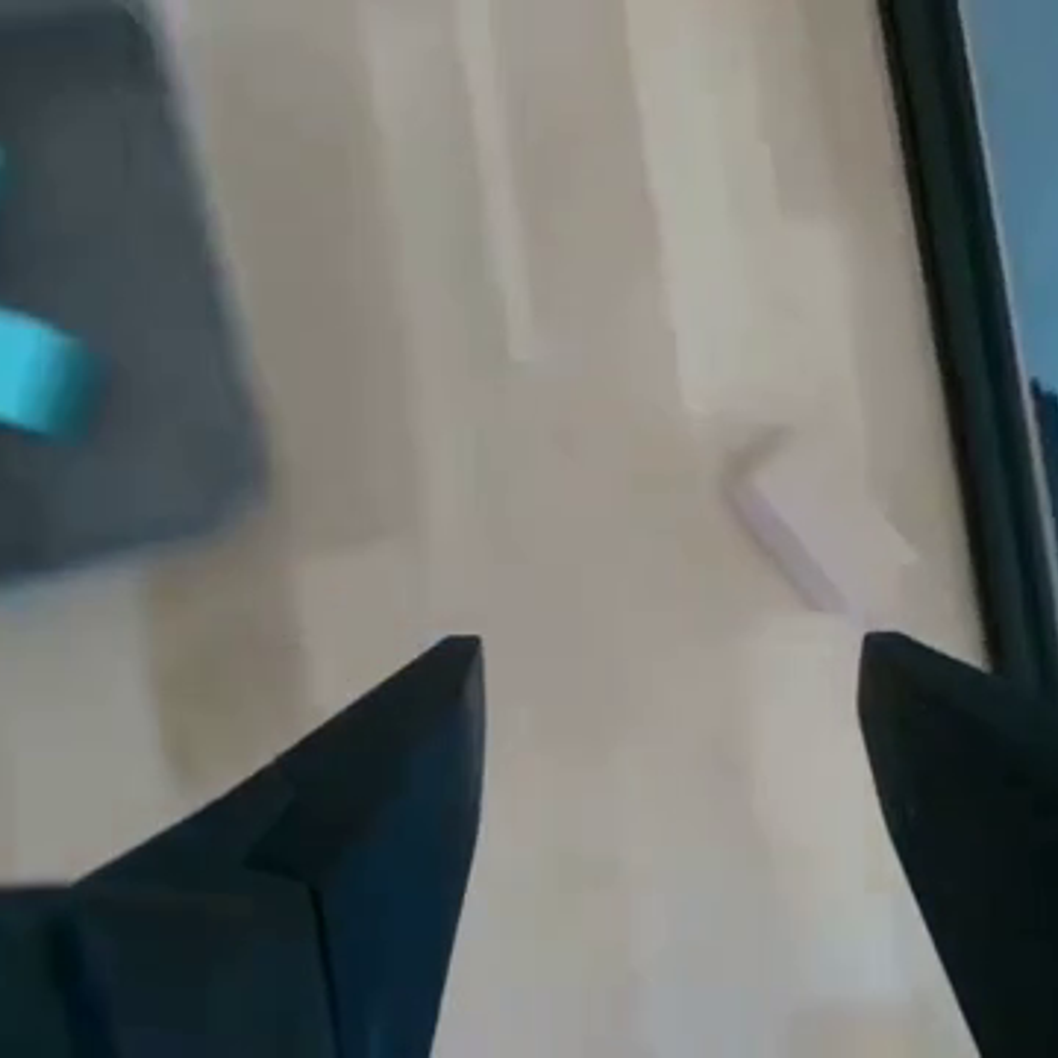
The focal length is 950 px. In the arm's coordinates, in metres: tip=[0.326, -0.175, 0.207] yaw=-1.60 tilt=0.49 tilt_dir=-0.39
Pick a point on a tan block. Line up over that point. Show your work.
Tan block: pixel (815, 533)
Going straight down, the gripper lands at: (496, 639)
Offset right in the picture ≈ 0.106 m
Offset up in the picture ≈ 0.036 m
Picture right, in the arm's axes = (cos(yaw), sin(yaw)) = (cos(-1.60), sin(-1.60)) = (-0.029, -1.000)
Picture up, in the arm's axes = (-sin(yaw), cos(yaw)) = (1.000, -0.029)
Move = offset right × picture right + offset up × picture up = 0.106 × (-0.029, -1.000) + 0.036 × (1.000, -0.029) = (0.033, -0.107) m
Target = tip + move = (0.326, -0.175) + (0.033, -0.107) = (0.359, -0.282) m
Length of the move = √(0.033² + (-0.107)²) = 0.112 m
Lined up already (within 0.02 m)? 0.112 ≥ 0.02, so no
